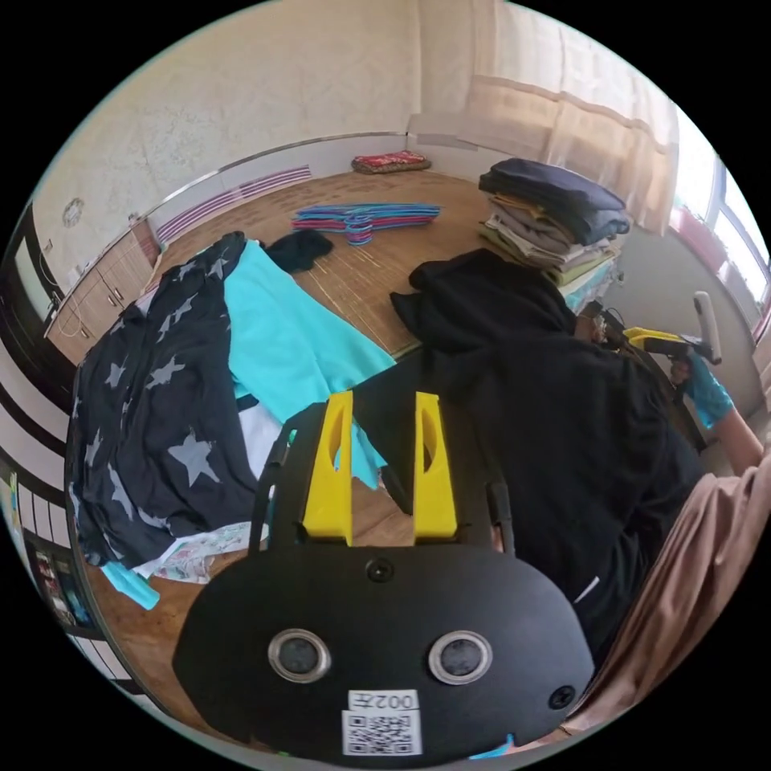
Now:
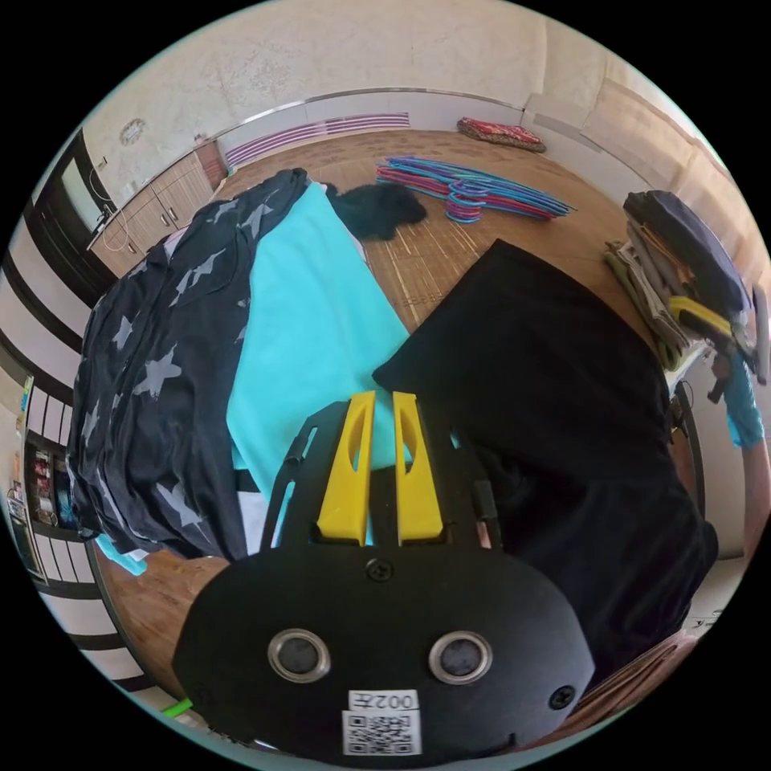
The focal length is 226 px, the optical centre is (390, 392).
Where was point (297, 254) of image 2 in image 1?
[253, 284]
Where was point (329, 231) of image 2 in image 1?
[269, 269]
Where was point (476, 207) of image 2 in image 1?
[367, 230]
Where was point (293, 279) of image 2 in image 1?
[254, 297]
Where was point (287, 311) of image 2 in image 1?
[256, 313]
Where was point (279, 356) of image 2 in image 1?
[256, 333]
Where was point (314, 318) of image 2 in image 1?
[273, 313]
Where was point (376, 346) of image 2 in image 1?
[315, 326]
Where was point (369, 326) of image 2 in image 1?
[308, 317]
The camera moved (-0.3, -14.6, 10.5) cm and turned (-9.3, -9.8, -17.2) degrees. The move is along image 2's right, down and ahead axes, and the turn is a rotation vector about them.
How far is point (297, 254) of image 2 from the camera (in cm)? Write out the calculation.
Same point in image 1: (253, 284)
Lens distortion: too large to triangulate
Estimated depth: about 23.2 cm
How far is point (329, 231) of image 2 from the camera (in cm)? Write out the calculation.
Same point in image 1: (269, 269)
Lens distortion: too large to triangulate
Estimated depth: about 27.6 cm
